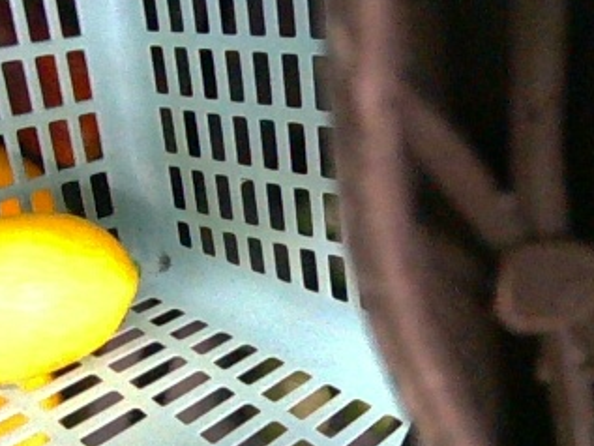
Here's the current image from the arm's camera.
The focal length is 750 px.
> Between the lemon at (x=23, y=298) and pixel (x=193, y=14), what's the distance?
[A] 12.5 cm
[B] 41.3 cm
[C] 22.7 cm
A
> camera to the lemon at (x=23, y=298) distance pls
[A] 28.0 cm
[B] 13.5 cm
A
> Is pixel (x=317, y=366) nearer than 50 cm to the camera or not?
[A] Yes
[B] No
A
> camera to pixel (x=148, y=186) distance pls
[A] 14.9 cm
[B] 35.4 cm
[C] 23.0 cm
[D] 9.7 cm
B
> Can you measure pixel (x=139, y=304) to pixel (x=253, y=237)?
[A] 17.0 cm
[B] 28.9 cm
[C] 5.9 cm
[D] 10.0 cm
C
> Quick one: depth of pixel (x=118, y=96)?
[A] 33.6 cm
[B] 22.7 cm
A
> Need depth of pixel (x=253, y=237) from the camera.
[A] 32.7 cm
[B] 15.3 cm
A
